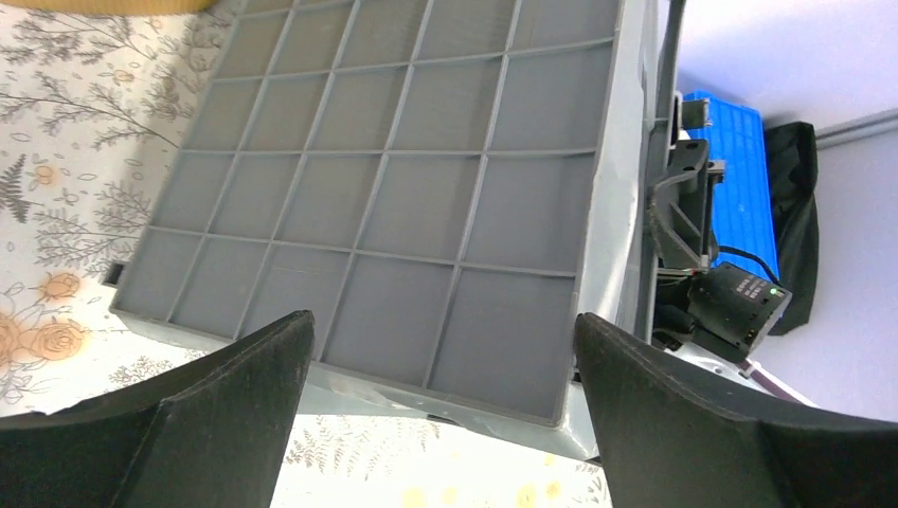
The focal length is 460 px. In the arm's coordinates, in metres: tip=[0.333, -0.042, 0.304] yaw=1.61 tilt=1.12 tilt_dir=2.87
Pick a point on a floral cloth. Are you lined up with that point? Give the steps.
Floral cloth: at (104, 76)
Where the gripper would land if lowered vertically: (388, 318)
Gap right in the picture ≈ -0.137 m
Gap up in the picture ≈ 0.191 m
Picture right, in the arm's axes = (cos(yaw), sin(yaw)) = (cos(1.61), sin(1.61)) = (-0.039, 0.999)
Picture up, in the arm's axes = (-sin(yaw), cos(yaw)) = (-0.999, -0.039)
Move = gap right × picture right + gap up × picture up = -0.137 × (-0.039, 0.999) + 0.191 × (-0.999, -0.039) = (-0.185, -0.144) m
Target = tip + move = (0.333, -0.042) + (-0.185, -0.144) = (0.148, -0.186) m
Distance to move = √((-0.185)² + (-0.144)²) = 0.234 m
Lined up (within 0.02 m)? 0.234 ≥ 0.02, so no
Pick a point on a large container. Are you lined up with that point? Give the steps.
Large container: at (403, 193)
Where the gripper would land if lowered vertically: (388, 318)
Gap right in the picture ≈ 0.009 m
Gap up in the picture ≈ 0.058 m
Picture right, in the arm's axes = (cos(yaw), sin(yaw)) = (cos(1.61), sin(1.61)) = (-0.039, 0.999)
Picture up, in the arm's axes = (-sin(yaw), cos(yaw)) = (-0.999, -0.039)
Move = gap right × picture right + gap up × picture up = 0.009 × (-0.039, 0.999) + 0.058 × (-0.999, -0.039) = (-0.058, 0.007) m
Target = tip + move = (0.333, -0.042) + (-0.058, 0.007) = (0.275, -0.035) m
Distance to move = √((-0.058)² + 0.007²) = 0.058 m
Lined up (within 0.02 m)? 0.058 ≥ 0.02, so no
